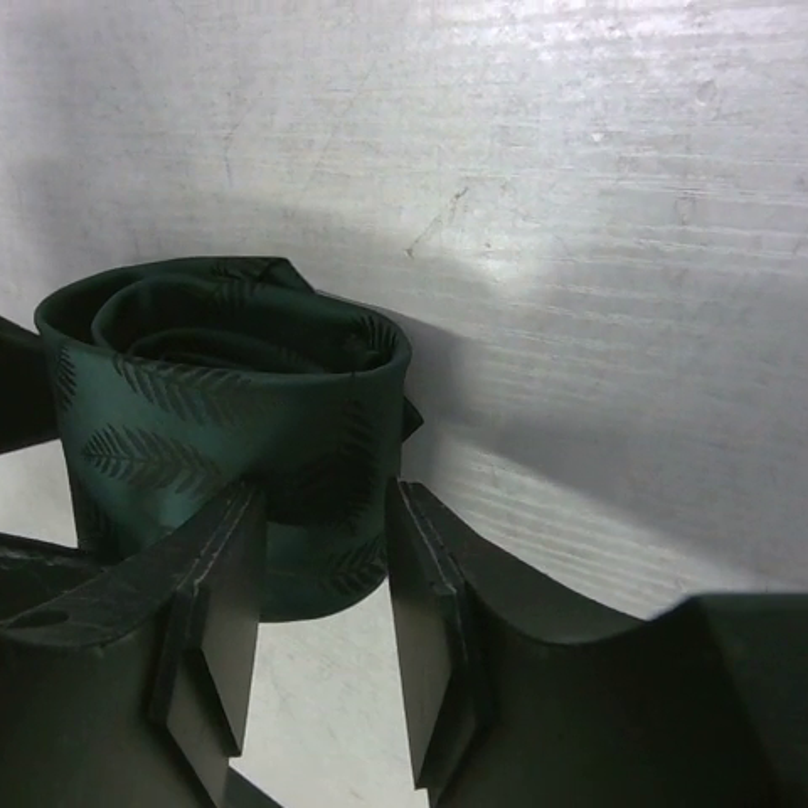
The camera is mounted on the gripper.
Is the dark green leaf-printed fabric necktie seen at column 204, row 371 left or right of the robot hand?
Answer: Left.
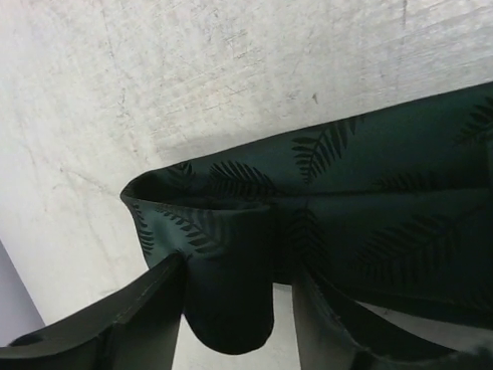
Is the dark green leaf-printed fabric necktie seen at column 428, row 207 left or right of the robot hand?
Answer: Right.
